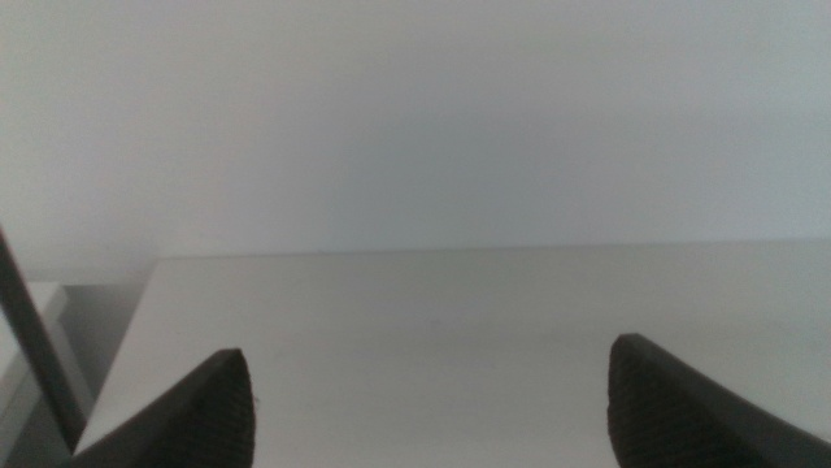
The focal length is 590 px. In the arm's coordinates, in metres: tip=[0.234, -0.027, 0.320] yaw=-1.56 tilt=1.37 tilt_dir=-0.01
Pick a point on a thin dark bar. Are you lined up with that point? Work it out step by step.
Thin dark bar: at (31, 339)
Where the gripper would land, going straight down: below the image
Error right in the image: about -0.276 m
Error up in the image: about 0.252 m
Image right, in the arm's axes = (cos(yaw), sin(yaw)) = (cos(-1.56), sin(-1.56)) = (0.011, -1.000)
Image up, in the arm's axes = (-sin(yaw), cos(yaw)) = (1.000, 0.011)
Move = error right * image right + error up * image up = -0.276 * (0.011, -1.000) + 0.252 * (1.000, 0.011) = (0.249, 0.279) m
Target = tip + move = (0.234, -0.027) + (0.249, 0.279) = (0.483, 0.252) m
Length of the move = sqrt(0.249^2 + 0.279^2) = 0.374 m
Lined up (within 0.02 m)? 0.374 >= 0.02, so no
